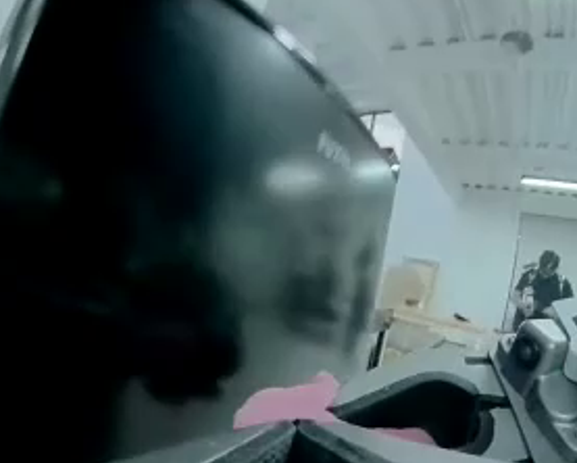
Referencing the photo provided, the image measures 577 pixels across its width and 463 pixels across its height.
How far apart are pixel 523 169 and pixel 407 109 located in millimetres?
2124

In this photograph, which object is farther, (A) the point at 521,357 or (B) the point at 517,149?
(B) the point at 517,149

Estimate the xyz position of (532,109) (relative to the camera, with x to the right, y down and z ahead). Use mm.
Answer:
(2462, -1304, 2669)

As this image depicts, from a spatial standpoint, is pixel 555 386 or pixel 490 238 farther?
pixel 490 238

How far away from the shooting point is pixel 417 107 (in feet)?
10.349

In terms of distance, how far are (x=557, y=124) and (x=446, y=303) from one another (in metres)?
3.423

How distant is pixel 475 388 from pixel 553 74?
323.0 cm

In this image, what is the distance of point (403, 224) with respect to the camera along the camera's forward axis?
5907 mm

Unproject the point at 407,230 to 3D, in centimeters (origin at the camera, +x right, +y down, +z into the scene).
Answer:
(227.7, -4.5, 582.8)

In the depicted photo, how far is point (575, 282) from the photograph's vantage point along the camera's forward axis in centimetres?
399.3

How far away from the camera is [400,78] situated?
107.17 inches

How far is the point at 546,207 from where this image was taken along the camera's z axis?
14.681ft

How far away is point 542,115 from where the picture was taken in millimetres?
2688

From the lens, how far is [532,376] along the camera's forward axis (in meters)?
0.113

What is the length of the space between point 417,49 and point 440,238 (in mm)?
3860

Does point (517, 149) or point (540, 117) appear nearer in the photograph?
point (540, 117)

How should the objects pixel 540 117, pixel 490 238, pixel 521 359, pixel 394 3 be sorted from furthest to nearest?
pixel 490 238 > pixel 540 117 > pixel 394 3 > pixel 521 359

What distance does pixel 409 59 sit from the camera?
246.7 cm

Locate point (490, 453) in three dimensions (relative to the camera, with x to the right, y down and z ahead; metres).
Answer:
(0.084, 0.089, 0.096)

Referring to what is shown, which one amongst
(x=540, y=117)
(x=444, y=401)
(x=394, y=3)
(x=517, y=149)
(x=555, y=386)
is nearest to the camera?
(x=555, y=386)

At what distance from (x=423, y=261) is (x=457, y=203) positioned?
1.241 metres

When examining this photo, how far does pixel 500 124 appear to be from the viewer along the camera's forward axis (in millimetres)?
3136

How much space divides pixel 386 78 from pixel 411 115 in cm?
70.8
